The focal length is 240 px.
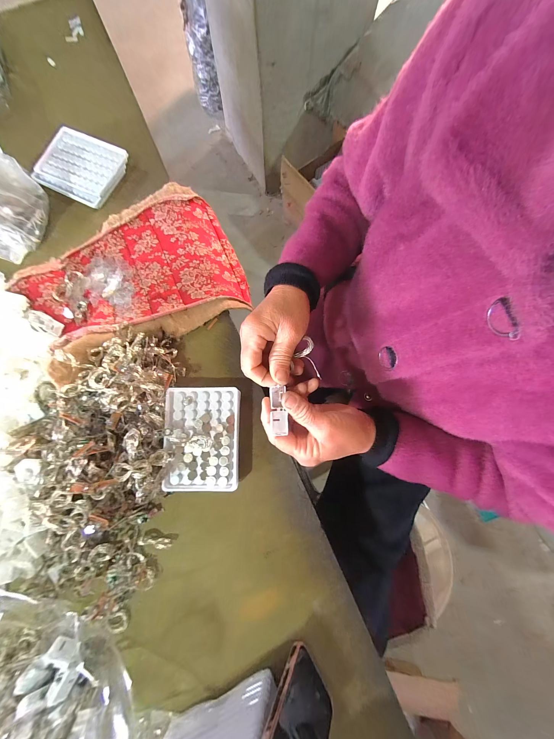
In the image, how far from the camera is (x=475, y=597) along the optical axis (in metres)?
0.901

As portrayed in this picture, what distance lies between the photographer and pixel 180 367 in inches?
13.69

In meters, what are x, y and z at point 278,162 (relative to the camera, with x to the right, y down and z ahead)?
(0.008, -0.917, 1.054)

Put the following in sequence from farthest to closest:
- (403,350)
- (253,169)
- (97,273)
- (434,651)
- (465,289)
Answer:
(253,169) → (434,651) → (97,273) → (403,350) → (465,289)

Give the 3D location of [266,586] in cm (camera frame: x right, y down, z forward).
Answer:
(-1.4, 27.6, 30.2)

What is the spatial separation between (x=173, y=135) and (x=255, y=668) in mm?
1909

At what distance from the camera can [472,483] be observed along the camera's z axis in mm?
283

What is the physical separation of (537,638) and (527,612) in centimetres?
8.3

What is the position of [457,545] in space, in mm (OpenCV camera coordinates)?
(717, 699, 944)

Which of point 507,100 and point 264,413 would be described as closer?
point 507,100

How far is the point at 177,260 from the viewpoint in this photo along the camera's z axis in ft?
1.233

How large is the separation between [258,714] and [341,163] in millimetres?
635

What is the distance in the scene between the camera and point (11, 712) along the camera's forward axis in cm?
25.0

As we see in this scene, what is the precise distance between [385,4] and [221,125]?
0.883 metres

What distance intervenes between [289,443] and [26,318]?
421 millimetres

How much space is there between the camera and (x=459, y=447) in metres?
0.284

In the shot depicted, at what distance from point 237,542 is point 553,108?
0.449m

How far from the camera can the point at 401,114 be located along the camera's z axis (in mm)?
199

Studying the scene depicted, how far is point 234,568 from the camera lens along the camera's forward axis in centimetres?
30.7

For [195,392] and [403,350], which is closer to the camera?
[403,350]

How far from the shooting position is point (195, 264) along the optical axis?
0.375 meters

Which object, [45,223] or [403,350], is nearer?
[403,350]

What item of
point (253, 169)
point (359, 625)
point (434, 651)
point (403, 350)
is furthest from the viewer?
point (253, 169)
